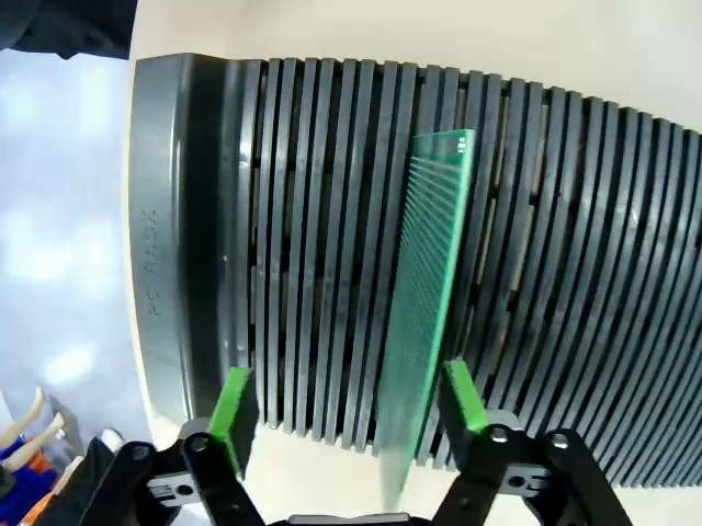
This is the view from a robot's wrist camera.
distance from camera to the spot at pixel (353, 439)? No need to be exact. 19 centimeters
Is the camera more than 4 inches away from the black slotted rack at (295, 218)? yes
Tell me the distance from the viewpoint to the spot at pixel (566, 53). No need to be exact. 13 centimeters
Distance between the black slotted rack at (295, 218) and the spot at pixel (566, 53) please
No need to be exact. 14 centimeters
